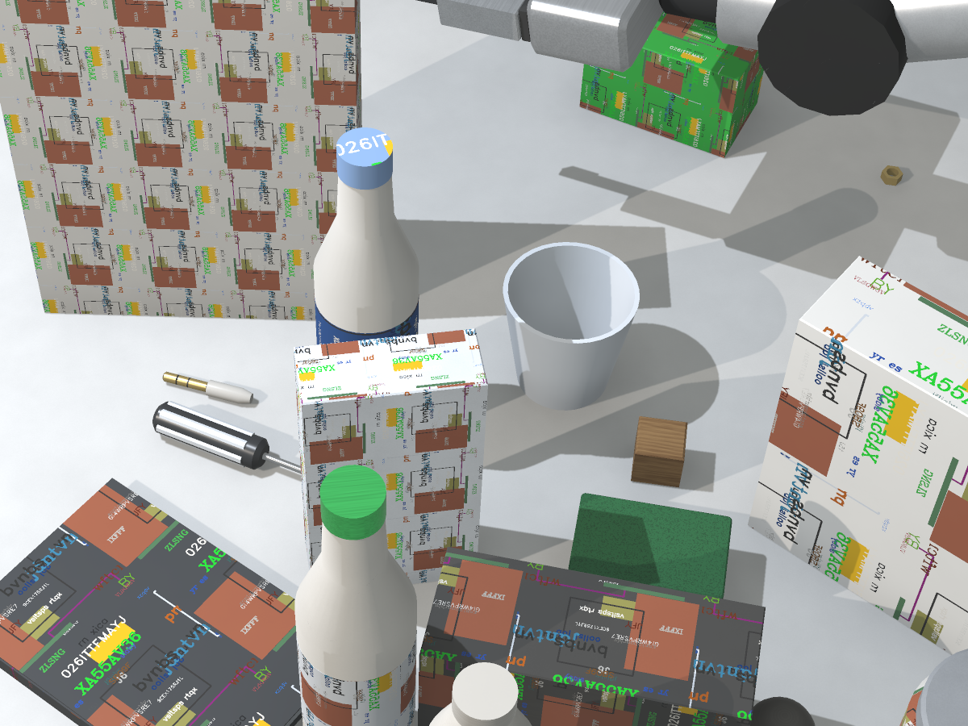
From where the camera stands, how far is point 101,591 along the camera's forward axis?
42.10 inches

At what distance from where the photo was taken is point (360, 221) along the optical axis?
40.07 inches

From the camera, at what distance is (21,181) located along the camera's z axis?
1127 millimetres

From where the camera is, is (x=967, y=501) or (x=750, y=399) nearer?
(x=967, y=501)

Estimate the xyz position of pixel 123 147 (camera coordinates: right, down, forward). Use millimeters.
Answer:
(-212, -127, 1106)

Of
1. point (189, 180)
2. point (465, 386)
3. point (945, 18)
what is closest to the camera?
point (465, 386)

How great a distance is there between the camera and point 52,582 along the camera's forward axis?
42.21 inches

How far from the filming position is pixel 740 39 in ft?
3.601

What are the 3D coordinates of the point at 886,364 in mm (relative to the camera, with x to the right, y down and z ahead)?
(207, 1, 969)

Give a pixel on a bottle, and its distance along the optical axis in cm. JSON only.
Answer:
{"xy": [356, 613], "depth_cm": 88.9}

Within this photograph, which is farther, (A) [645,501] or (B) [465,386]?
(A) [645,501]

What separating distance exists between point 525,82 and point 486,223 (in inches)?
5.85

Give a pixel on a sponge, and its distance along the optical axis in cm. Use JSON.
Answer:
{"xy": [652, 544], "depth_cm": 107.8}

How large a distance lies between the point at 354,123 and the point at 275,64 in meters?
0.061

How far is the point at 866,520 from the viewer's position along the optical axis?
1053 mm

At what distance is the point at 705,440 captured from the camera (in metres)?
1.171

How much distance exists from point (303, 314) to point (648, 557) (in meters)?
0.292

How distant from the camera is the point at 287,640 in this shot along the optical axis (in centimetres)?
105.3

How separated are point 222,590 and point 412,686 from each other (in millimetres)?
161
